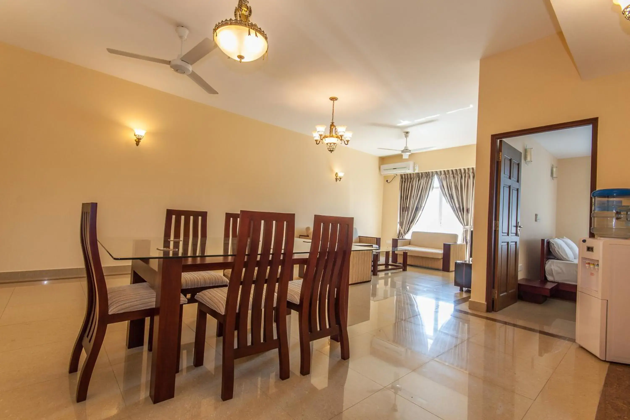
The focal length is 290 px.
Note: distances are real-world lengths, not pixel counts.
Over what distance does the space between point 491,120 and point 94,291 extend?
13.5ft

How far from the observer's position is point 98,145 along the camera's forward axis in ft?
13.9

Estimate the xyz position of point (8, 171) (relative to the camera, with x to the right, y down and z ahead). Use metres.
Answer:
(-3.80, -0.48, 3.64)

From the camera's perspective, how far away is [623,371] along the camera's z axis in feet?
6.89

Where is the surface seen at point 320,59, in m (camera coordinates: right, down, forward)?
(0.07, -1.86, 3.62)

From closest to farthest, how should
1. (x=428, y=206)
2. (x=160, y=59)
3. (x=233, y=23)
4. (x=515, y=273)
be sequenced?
(x=233, y=23) < (x=160, y=59) < (x=515, y=273) < (x=428, y=206)

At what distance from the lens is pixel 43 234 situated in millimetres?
3859

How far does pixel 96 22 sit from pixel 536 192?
21.3 ft

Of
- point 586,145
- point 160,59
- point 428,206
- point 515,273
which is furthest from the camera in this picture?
point 428,206

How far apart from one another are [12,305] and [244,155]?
3.84 meters

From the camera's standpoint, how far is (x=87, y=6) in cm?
285

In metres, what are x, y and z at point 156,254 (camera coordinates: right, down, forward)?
(-0.87, 0.24, 1.61)

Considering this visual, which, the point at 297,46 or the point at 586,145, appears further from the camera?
the point at 586,145

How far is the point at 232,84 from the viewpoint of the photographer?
4.34 metres

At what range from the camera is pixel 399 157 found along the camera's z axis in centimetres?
841

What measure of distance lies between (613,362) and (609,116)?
2115mm

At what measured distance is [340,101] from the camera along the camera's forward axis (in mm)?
4852

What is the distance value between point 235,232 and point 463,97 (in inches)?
156

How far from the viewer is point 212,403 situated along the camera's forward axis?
156 cm

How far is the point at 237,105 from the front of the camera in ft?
17.0

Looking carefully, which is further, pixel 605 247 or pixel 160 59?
pixel 160 59

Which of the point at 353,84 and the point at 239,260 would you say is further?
the point at 353,84

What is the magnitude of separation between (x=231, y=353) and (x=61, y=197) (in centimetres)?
390
